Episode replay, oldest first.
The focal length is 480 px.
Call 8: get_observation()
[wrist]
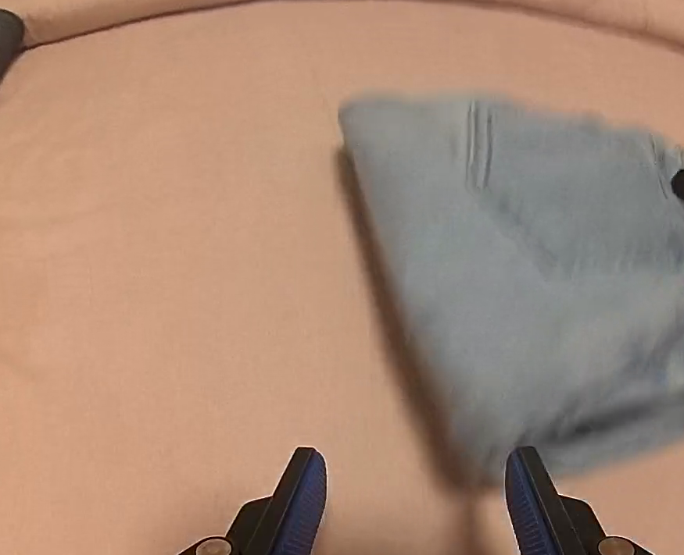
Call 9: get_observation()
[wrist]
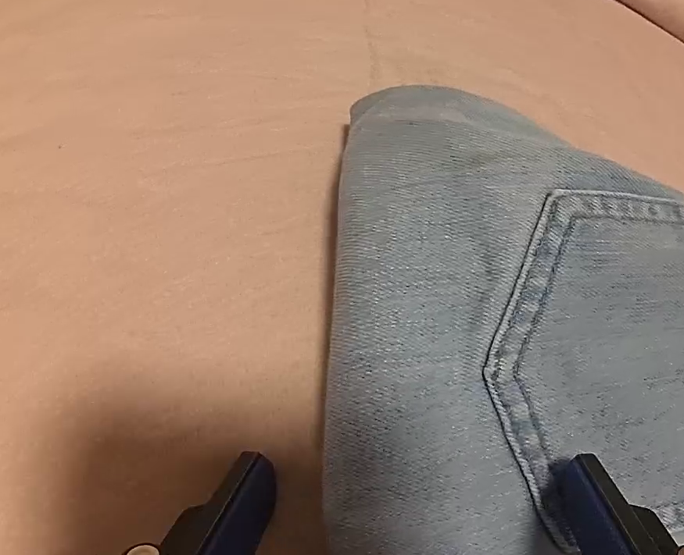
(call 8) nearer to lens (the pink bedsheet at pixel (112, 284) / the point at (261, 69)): the pink bedsheet at pixel (112, 284)
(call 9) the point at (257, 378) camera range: 12.1 centimeters
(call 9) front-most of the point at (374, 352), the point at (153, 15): the point at (374, 352)
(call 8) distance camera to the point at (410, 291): 17.0 centimeters
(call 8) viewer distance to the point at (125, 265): 21.3 centimeters
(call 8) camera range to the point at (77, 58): 40.6 centimeters
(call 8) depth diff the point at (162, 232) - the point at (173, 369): 5.2 centimeters
